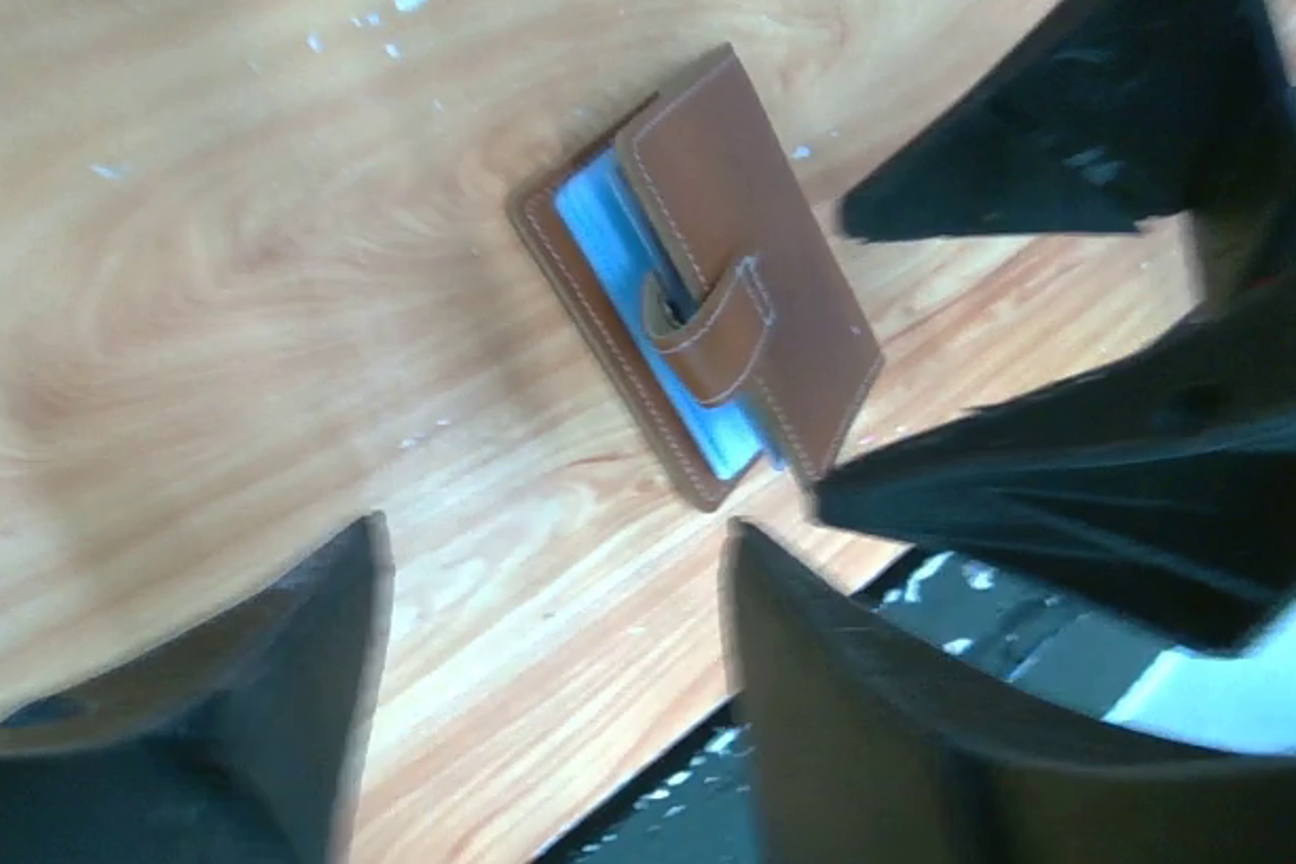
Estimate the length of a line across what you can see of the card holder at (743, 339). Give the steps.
Physical span ~ 7.3 cm
Edges: (604, 364), (820, 231)
Apparent span = sqrt((820 - 604)**2 + (364 - 231)**2) = 254 px
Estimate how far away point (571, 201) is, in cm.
23.2
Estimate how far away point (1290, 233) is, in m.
0.162
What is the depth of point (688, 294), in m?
0.223
